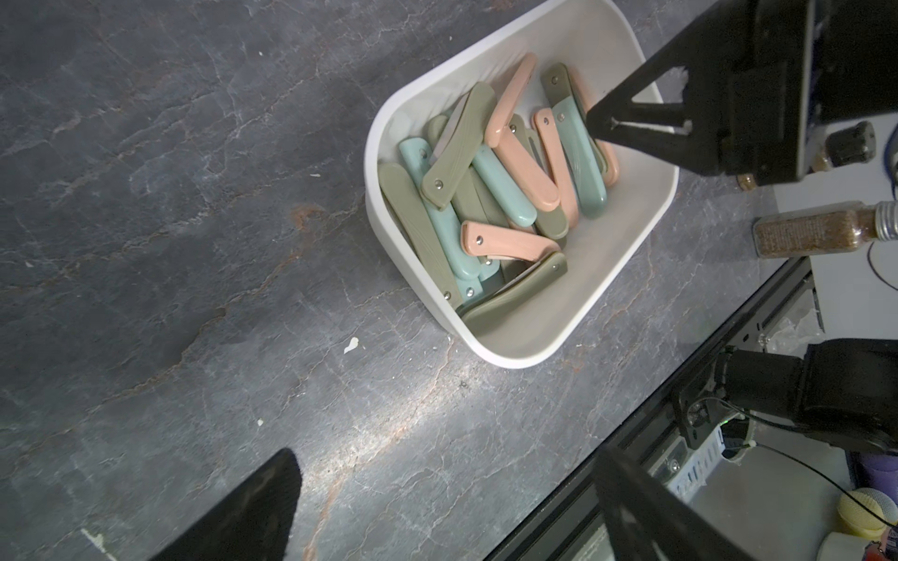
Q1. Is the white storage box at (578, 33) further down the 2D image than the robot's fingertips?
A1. No

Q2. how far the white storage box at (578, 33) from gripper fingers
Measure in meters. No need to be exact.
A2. Approx. 0.30m

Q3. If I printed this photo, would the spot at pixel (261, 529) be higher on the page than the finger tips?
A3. No

